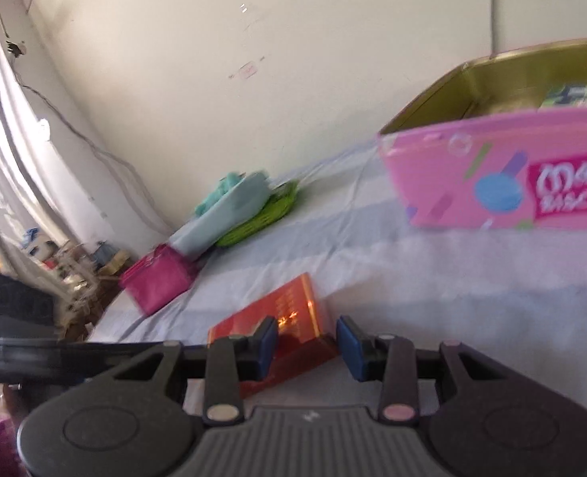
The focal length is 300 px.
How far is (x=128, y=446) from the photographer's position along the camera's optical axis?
3.8 centimetres

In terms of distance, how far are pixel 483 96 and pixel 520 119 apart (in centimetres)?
30.5

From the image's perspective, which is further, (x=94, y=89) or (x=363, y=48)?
(x=94, y=89)

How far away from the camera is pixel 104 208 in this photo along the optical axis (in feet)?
2.476

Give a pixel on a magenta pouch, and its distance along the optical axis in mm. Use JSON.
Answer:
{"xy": [157, 278], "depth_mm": 355}

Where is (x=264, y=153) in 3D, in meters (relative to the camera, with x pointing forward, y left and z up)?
(0.575, 0.058, 0.169)

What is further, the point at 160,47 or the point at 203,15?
the point at 160,47

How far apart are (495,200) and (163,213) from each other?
0.876 m

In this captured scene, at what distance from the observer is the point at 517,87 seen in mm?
275

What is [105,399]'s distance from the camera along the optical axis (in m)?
0.050

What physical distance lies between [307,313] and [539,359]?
108mm

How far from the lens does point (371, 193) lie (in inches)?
11.21

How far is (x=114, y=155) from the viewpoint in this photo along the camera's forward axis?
768mm

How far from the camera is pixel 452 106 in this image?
0.831 feet

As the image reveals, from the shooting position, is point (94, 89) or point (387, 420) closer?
point (387, 420)

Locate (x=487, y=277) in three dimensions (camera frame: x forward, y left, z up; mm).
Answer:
(129, -100, -19)

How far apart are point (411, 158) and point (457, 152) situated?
0.030 meters

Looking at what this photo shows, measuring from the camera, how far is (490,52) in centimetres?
28.7

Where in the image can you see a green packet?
(579,98)
